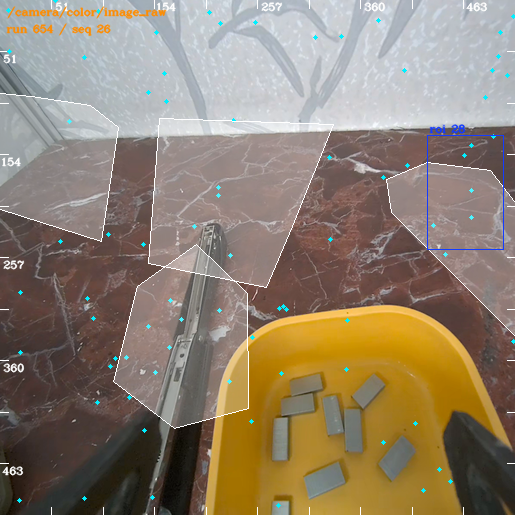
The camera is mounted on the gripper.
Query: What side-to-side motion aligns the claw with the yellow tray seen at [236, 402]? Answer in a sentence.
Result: In the left-right direction, the yellow tray seen at [236, 402] is displaced from the claw by 4.1 centimetres to the left.
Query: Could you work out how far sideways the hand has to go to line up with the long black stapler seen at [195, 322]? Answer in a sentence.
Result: Taken left-right from the claw, the long black stapler seen at [195, 322] is located 9.6 centimetres to the left.
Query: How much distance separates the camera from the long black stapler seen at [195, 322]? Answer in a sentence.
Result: Along the camera's viewing axis, the long black stapler seen at [195, 322] is 27.5 centimetres out.
